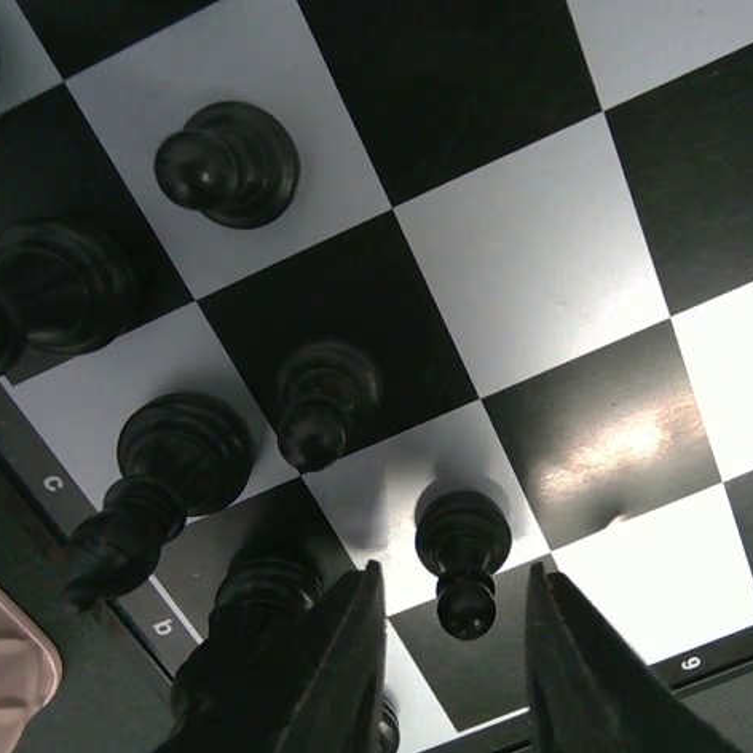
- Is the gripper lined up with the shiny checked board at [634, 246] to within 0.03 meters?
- No.
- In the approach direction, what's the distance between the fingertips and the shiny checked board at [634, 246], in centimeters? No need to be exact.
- 2 centimeters.
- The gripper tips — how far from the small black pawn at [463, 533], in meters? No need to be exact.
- 0.01 meters.
